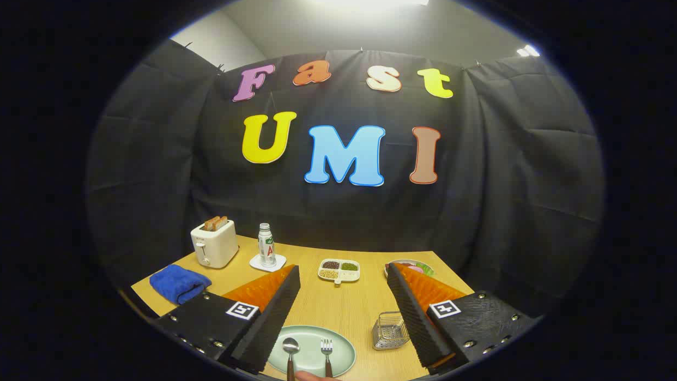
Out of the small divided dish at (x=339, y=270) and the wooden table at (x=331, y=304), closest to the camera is the wooden table.
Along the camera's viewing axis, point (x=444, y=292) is 7.7 centimetres out.
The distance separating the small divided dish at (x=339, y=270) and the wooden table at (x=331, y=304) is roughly 18.0 centimetres.
